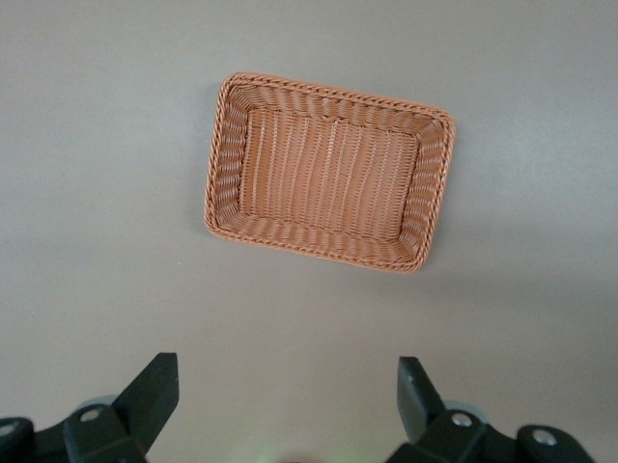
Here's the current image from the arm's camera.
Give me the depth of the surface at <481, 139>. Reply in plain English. The surface at <481, 139> sits 58.4cm from the camera.
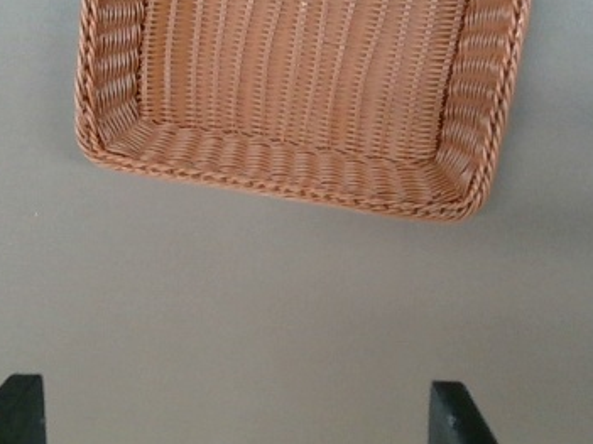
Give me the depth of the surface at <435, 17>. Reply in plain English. The surface at <435, 17> sits 55.2cm from the camera.
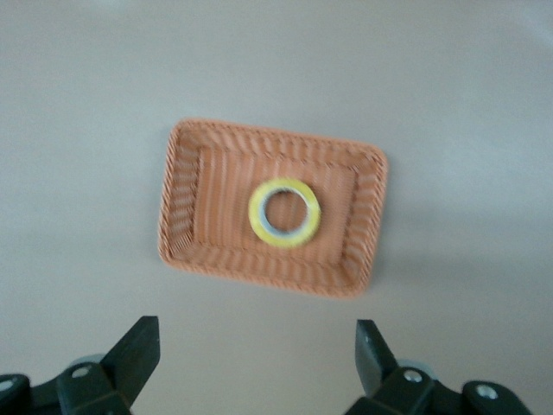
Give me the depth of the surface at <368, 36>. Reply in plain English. The surface at <368, 36> sits 54.8cm from the camera.
